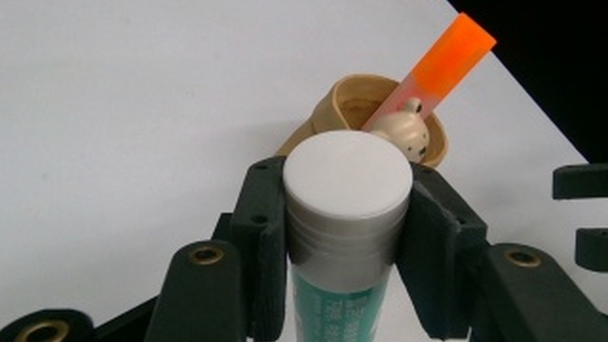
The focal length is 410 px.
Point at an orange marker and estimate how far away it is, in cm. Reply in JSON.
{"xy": [464, 42], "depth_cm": 21.1}
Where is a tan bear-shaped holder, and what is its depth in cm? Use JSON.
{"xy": [354, 97], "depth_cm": 24.4}
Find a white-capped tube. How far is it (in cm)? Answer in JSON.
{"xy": [346, 170], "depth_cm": 9.6}
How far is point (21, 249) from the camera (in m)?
0.178
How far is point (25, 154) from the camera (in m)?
0.202
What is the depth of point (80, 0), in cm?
27.6
